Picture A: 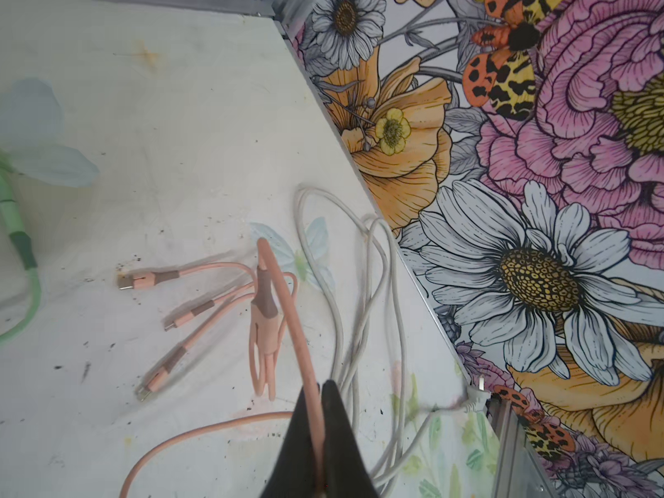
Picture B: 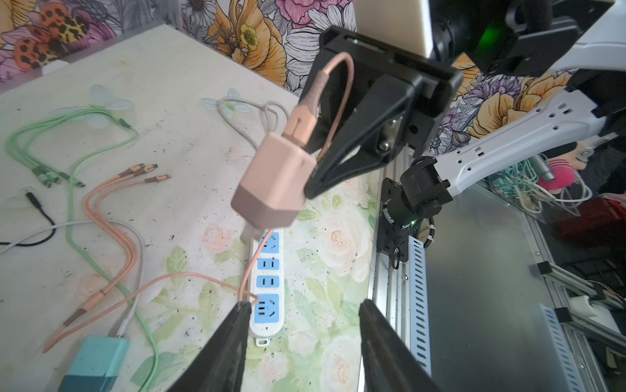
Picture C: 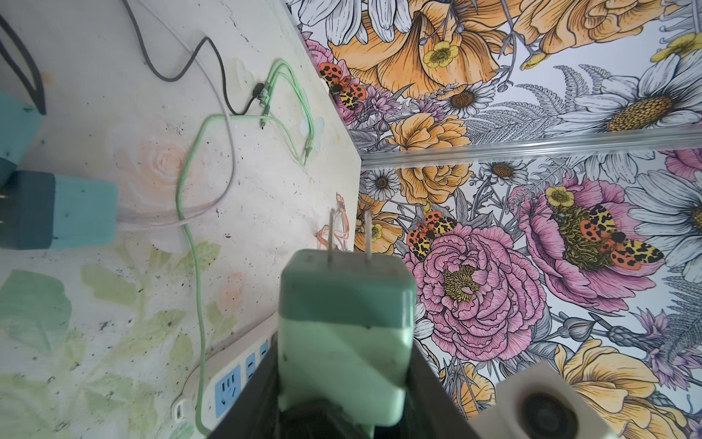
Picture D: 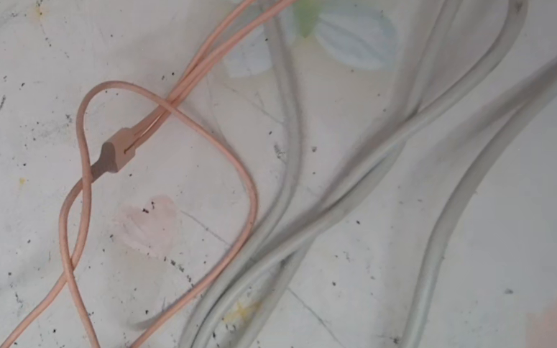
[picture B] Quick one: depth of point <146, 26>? approx. 60.0 centimetres
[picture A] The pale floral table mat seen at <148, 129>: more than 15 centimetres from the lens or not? yes
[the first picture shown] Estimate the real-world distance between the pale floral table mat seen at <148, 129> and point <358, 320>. approx. 28.2 centimetres
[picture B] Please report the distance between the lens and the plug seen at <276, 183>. approx. 11.0 centimetres
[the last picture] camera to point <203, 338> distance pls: approx. 25.4 centimetres
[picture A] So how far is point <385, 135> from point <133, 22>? approx. 33.6 centimetres
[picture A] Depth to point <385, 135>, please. approx. 44.6 centimetres
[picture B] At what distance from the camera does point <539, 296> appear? approx. 54.3 centimetres
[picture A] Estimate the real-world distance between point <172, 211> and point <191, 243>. approx. 3.0 centimetres
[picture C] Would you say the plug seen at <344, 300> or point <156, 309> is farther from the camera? point <156, 309>
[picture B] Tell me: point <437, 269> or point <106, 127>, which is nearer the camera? point <106, 127>
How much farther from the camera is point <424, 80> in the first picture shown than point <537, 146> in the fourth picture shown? 11.4 centimetres
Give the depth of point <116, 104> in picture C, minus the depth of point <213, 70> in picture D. -8.1 centimetres
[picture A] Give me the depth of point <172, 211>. approx. 23.2 centimetres
